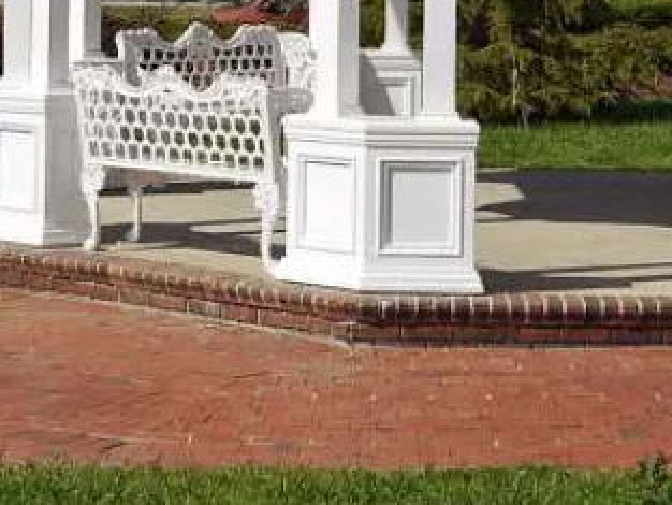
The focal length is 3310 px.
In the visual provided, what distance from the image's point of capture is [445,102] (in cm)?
1199

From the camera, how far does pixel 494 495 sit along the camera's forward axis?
8.14m

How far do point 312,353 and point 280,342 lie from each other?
0.29 meters

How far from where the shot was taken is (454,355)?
37.1 feet

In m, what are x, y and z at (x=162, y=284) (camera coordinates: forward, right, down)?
(12.36, -0.65, 0.12)

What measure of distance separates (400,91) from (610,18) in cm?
1106

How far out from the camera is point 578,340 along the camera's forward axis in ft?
37.7

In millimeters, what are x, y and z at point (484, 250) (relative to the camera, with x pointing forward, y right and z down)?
(13522, 601, -8)

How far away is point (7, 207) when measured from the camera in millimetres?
13743

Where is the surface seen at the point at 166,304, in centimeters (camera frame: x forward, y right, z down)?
(1239, -64, 19)

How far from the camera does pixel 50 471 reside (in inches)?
331

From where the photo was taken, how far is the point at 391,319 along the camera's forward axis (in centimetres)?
1144

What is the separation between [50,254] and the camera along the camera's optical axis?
42.7 feet

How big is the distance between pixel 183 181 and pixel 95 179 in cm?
416

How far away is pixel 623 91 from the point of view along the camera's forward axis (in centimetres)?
2617

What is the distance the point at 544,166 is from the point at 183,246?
23.7ft

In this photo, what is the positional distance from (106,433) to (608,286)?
3.24 meters
